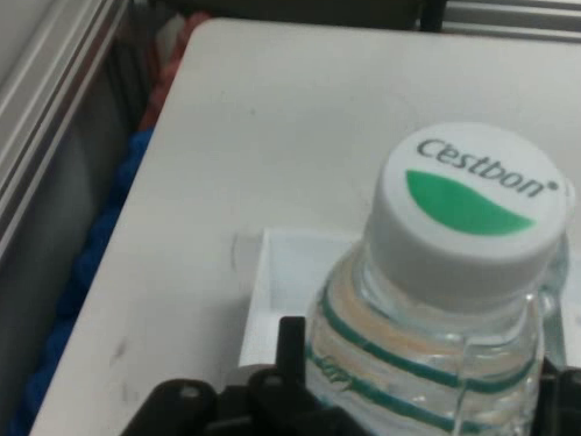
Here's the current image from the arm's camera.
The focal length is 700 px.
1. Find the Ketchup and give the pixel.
not found
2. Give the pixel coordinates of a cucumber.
cucumber not visible
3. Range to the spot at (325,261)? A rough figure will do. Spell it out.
fifty centimetres
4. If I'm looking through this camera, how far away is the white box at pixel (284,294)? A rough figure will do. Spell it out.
fifty-three centimetres
